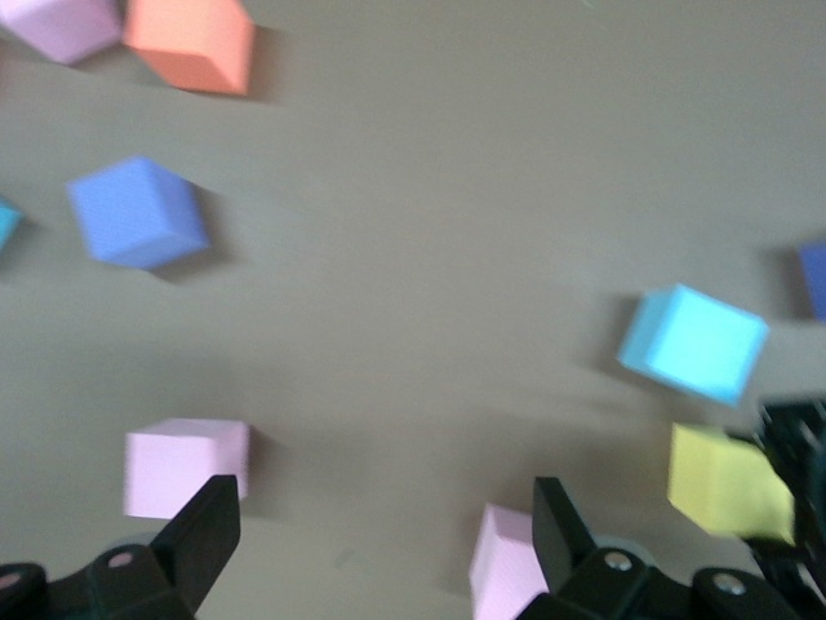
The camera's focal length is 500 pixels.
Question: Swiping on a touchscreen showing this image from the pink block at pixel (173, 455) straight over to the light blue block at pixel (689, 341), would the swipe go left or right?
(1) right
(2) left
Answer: 1

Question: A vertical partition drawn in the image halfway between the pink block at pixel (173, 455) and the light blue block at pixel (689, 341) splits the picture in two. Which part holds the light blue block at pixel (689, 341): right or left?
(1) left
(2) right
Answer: 2

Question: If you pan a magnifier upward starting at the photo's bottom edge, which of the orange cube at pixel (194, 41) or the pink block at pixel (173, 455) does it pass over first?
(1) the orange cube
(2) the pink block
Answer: 2

